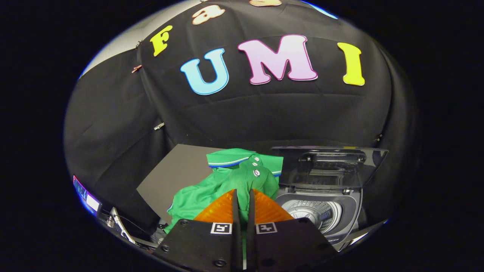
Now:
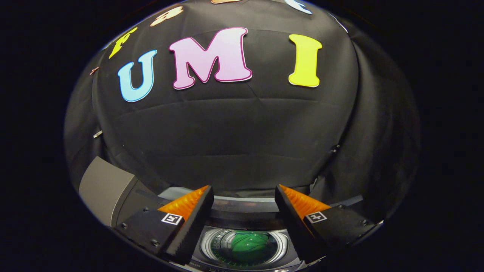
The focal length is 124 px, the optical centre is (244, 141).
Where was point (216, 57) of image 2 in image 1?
[287, 60]
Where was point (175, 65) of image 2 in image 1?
[249, 63]
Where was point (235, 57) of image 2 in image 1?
[302, 60]
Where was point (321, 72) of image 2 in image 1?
[364, 73]
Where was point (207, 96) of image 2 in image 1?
[280, 91]
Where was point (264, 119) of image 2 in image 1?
[327, 110]
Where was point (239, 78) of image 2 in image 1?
[308, 78]
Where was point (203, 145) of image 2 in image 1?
[277, 131]
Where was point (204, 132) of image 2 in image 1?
[279, 120]
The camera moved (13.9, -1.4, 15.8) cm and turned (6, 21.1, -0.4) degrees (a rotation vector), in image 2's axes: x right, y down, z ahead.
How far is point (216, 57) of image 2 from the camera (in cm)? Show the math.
Same point in image 1: (287, 60)
Lens distortion: too large to triangulate
Estimated depth ≈ 37.4 cm
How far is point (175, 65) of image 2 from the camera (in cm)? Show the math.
Same point in image 1: (249, 63)
Lens distortion: too large to triangulate
Estimated depth ≈ 37.0 cm
